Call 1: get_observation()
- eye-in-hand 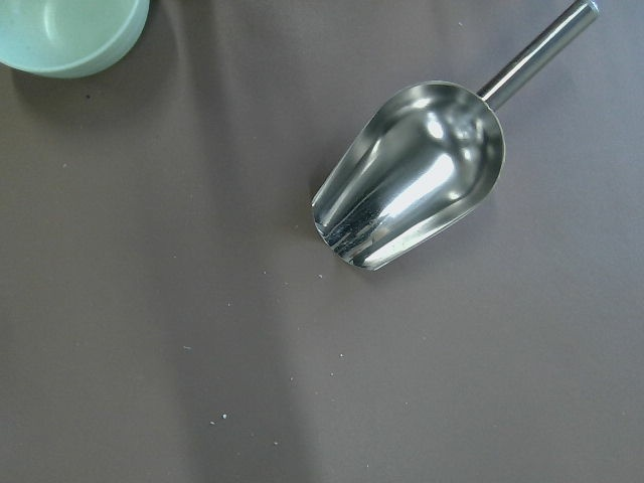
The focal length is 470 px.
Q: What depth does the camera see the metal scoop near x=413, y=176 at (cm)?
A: 33.8cm
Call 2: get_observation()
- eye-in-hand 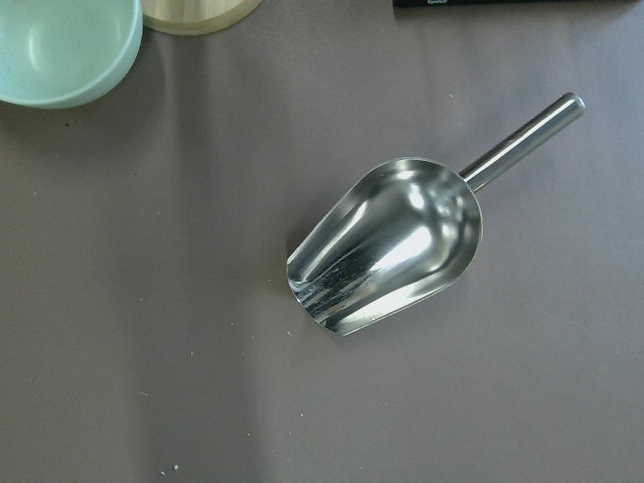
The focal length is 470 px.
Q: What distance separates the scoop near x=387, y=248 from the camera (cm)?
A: 33.8cm
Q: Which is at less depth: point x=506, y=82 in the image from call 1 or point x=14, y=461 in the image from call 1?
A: Point x=506, y=82 in the image from call 1
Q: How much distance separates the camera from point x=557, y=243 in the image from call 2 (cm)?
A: 36.3cm
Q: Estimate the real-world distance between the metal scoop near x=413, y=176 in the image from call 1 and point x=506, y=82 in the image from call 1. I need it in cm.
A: 8.7cm
